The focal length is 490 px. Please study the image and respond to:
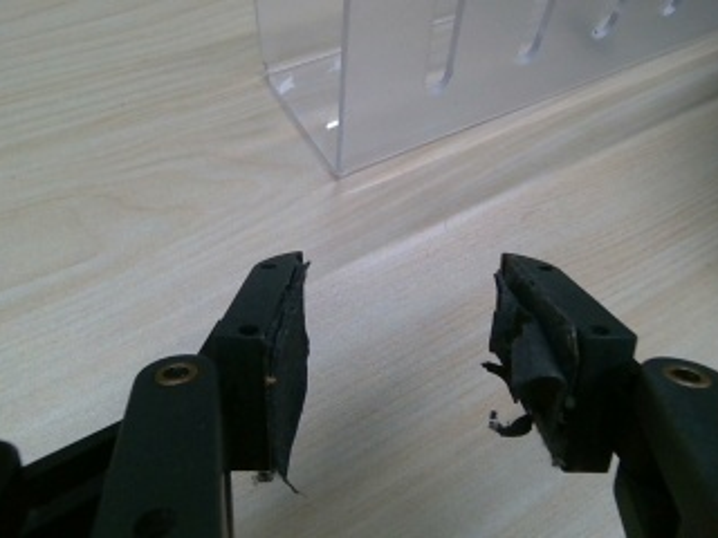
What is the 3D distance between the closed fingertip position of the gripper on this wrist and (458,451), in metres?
0.052

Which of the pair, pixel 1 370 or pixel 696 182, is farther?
pixel 696 182

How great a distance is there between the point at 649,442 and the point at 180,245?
0.142m

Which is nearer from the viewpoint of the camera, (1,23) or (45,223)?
(45,223)

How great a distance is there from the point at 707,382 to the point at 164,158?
0.578 ft

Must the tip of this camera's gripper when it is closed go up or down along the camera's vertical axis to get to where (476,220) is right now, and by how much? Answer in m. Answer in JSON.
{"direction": "up", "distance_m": 0.025}

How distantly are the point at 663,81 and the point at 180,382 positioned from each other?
0.830 ft

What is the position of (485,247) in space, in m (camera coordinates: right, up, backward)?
(0.044, 0.007, -0.171)

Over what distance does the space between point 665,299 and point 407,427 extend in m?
0.102

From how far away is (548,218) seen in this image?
0.180 meters

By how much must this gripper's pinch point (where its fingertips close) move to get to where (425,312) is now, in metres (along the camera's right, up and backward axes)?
(0.011, -0.006, -0.043)

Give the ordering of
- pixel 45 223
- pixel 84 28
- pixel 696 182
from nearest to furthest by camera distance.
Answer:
pixel 45 223 → pixel 696 182 → pixel 84 28

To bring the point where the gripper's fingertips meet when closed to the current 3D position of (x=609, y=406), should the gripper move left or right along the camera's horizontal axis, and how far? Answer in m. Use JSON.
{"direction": "right", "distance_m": 0.029}

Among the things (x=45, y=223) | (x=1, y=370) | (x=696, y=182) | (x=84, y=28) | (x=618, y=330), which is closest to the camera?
(x=618, y=330)

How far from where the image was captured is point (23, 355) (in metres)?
0.140

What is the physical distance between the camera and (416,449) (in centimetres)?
13.5

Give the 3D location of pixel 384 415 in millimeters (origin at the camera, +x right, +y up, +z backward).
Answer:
(7, -42, -139)

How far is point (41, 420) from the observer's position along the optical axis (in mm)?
132

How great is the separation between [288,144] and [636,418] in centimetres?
15.3

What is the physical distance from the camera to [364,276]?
0.530ft

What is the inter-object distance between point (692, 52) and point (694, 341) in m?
0.163

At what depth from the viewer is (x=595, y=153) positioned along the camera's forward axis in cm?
19.9

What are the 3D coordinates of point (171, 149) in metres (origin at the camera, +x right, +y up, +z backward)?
(-0.071, 0.045, -0.184)

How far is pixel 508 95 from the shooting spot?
0.626 ft

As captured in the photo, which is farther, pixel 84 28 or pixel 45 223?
pixel 84 28

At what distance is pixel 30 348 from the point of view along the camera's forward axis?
0.465 ft

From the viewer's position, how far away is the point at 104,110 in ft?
0.629
